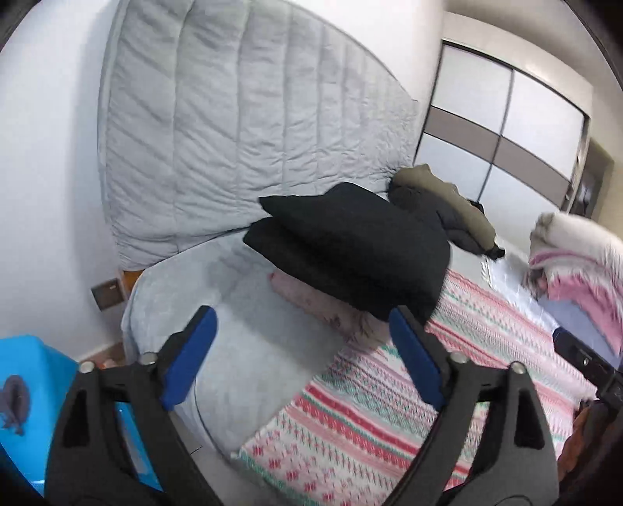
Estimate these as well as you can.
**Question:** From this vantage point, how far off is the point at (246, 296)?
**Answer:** 15.1 inches

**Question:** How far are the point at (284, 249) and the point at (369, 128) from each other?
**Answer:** 29.9 inches

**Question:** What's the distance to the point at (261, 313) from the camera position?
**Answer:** 14.1 inches

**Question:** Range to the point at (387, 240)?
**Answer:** 11.1 inches

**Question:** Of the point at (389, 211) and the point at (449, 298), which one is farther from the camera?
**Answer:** The point at (449, 298)

